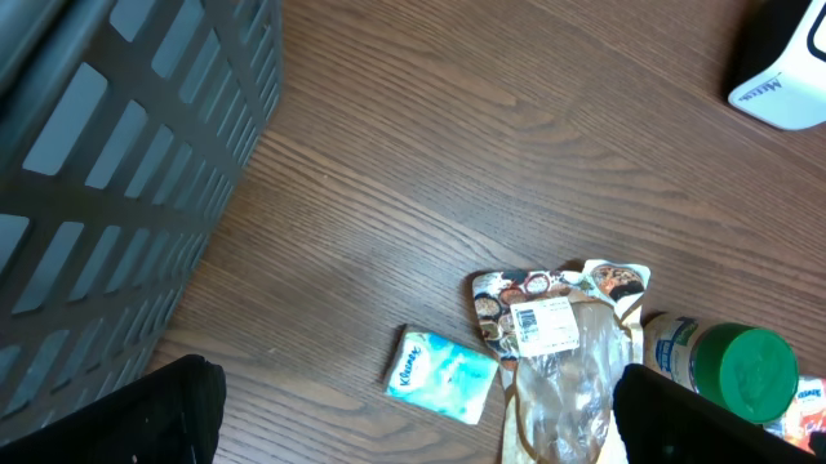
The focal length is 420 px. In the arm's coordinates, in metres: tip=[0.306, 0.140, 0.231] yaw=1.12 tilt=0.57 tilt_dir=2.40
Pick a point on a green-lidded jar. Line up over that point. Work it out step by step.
Green-lidded jar: pixel (729, 360)
Spot straight below the gripper: (358, 300)
Error right in the picture ≈ 0.253 m
Error up in the picture ≈ -0.036 m
Picture right, in the arm's axes = (cos(yaw), sin(yaw)) = (cos(1.12), sin(1.12)) = (0.436, 0.900)
Picture up, in the arm's axes = (-sin(yaw), cos(yaw)) = (-0.900, 0.436)
Move = error right × picture right + error up × picture up = 0.253 × (0.436, 0.900) + (-0.036) × (-0.900, 0.436) = (0.143, 0.212) m
New position = tip + move = (0.306, 0.140) + (0.143, 0.212) = (0.449, 0.352) m
Distance to move = √(0.143² + 0.212²) = 0.256 m
Already lined up (within 0.02 m)? 0.256 ≥ 0.02, so no
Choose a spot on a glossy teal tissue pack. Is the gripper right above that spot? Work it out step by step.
Glossy teal tissue pack: pixel (440, 374)
Spot straight below the gripper: (358, 300)
Error right in the picture ≈ 0.060 m
Error up in the picture ≈ -0.053 m
Picture right, in the arm's axes = (cos(yaw), sin(yaw)) = (cos(1.12), sin(1.12)) = (0.436, 0.900)
Picture up, in the arm's axes = (-sin(yaw), cos(yaw)) = (-0.900, 0.436)
Move = error right × picture right + error up × picture up = 0.060 × (0.436, 0.900) + (-0.053) × (-0.900, 0.436) = (0.074, 0.031) m
New position = tip + move = (0.306, 0.140) + (0.074, 0.031) = (0.380, 0.171) m
Distance to move = √(0.074² + 0.031²) = 0.080 m
Lined up (within 0.02 m)? 0.080 ≥ 0.02, so no
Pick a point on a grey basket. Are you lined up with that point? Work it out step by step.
Grey basket: pixel (142, 77)
Spot straight below the gripper: (358, 300)
Error right in the picture ≈ -0.077 m
Error up in the picture ≈ 0.081 m
Picture right, in the arm's axes = (cos(yaw), sin(yaw)) = (cos(1.12), sin(1.12)) = (0.436, 0.900)
Picture up, in the arm's axes = (-sin(yaw), cos(yaw)) = (-0.900, 0.436)
Move = error right × picture right + error up × picture up = -0.077 × (0.436, 0.900) + 0.081 × (-0.900, 0.436) = (-0.106, -0.034) m
New position = tip + move = (0.306, 0.140) + (-0.106, -0.034) = (0.200, 0.106) m
Distance to move = √((-0.106)² + (-0.034)²) = 0.111 m
Lined up (within 0.02 m)? 0.111 ≥ 0.02, so no
